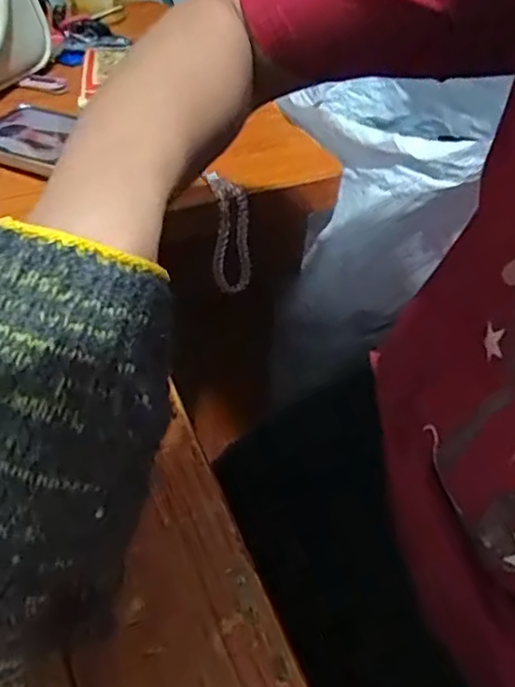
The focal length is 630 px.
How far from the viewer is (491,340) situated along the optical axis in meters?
0.311

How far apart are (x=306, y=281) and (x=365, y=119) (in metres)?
0.165

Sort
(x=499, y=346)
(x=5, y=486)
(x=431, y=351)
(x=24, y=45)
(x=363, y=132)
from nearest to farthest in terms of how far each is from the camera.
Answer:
1. (x=5, y=486)
2. (x=499, y=346)
3. (x=431, y=351)
4. (x=363, y=132)
5. (x=24, y=45)

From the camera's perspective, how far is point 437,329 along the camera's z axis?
35.7 cm

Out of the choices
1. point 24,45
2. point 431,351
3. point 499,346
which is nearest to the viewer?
point 499,346

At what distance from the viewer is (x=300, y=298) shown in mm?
596

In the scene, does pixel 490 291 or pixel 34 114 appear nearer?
pixel 490 291

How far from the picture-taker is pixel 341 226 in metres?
0.516

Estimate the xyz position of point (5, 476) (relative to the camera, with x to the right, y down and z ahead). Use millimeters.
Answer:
(-58, 30, 147)

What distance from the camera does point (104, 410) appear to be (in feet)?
0.521

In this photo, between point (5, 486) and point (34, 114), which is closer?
point (5, 486)

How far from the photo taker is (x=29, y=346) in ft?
0.512

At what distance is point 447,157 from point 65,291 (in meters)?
0.356

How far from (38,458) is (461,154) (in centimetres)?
38.3

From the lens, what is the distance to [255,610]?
25.7 centimetres

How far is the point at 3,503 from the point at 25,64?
1.778 feet

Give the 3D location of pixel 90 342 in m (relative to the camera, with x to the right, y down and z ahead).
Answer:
(-0.043, -0.001, 0.160)

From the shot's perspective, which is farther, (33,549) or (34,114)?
(34,114)

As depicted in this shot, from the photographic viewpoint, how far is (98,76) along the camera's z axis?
552mm

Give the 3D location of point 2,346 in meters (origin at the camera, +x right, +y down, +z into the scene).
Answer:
(-0.064, 0.001, 0.156)

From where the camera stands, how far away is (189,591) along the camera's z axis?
0.854 ft

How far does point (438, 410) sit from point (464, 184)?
20.1cm

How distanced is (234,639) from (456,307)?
19.6 cm
